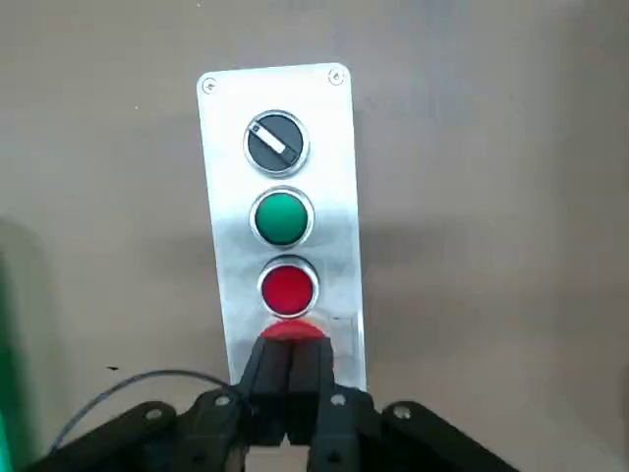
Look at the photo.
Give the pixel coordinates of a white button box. (229,197)
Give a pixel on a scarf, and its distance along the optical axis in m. Can't see any scarf
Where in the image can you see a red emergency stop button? (293,330)
